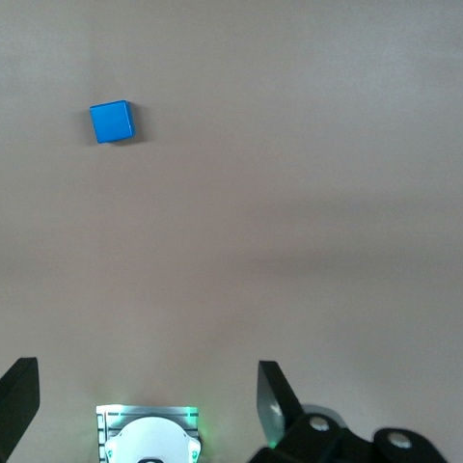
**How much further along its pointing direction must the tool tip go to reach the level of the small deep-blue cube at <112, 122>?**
14.3 in

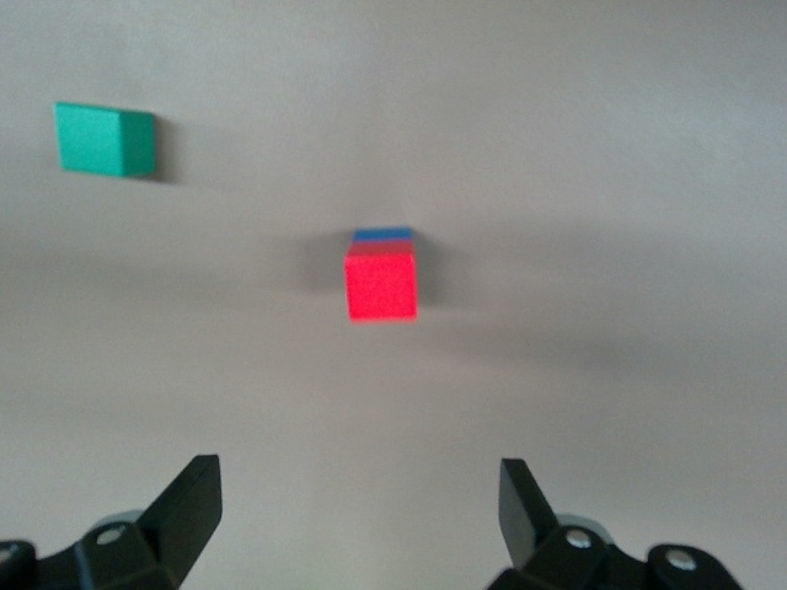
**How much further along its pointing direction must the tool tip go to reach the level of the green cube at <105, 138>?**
8.1 in

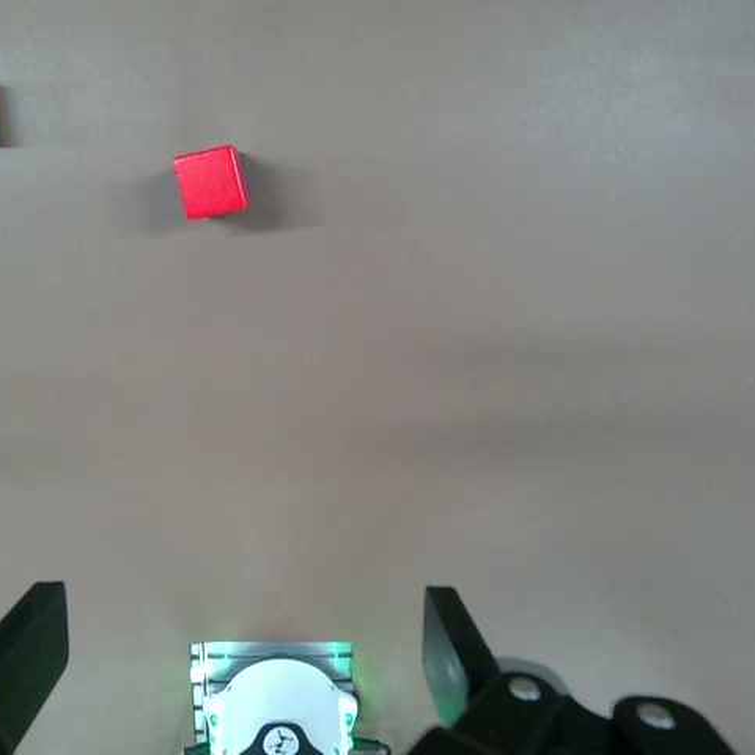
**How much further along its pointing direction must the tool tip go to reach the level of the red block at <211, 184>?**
15.0 in

